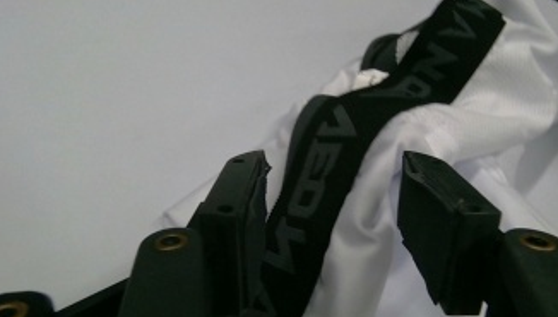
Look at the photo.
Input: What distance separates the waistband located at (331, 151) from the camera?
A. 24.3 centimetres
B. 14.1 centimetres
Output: B.
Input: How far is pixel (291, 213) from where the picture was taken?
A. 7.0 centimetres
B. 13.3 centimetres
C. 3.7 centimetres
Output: B.
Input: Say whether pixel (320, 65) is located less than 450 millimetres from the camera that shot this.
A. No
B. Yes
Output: B.
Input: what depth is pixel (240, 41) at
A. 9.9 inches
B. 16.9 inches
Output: A.
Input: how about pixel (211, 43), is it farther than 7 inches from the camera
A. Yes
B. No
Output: A.
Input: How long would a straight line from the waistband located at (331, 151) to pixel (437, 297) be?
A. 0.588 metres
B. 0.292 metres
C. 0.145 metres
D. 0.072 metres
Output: D.
